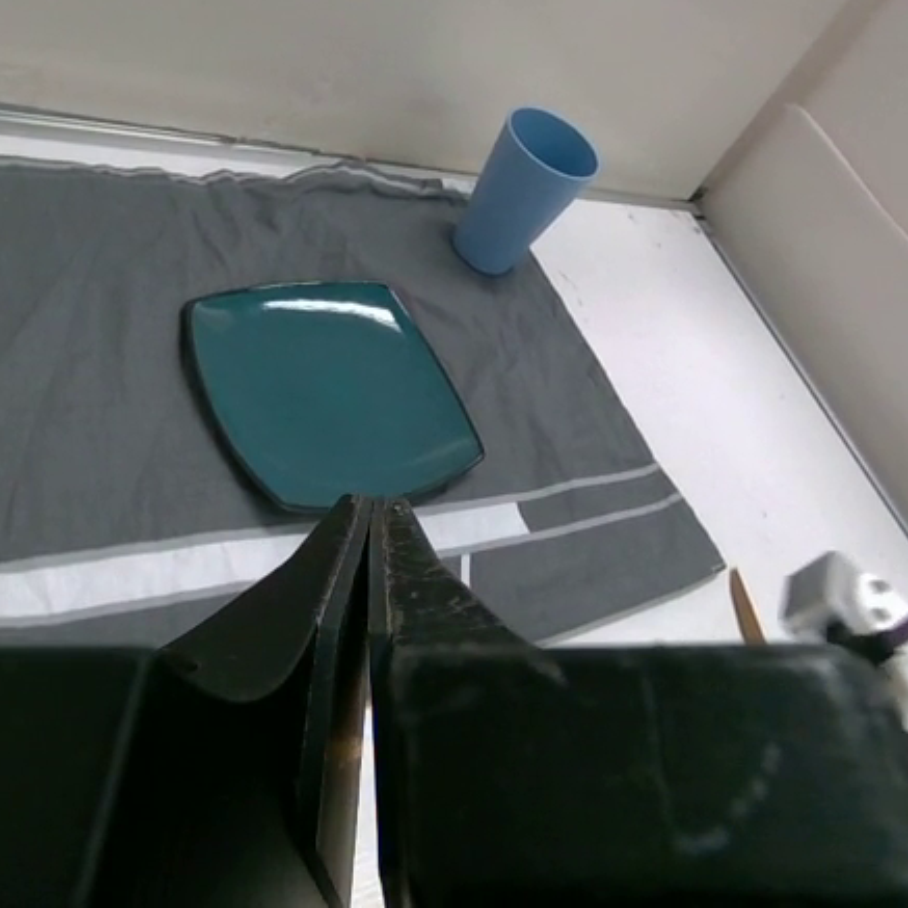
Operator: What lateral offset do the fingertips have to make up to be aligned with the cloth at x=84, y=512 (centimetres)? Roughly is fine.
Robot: Left by 17 cm.
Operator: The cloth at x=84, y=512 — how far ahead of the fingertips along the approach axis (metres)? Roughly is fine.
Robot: 0.16 m.
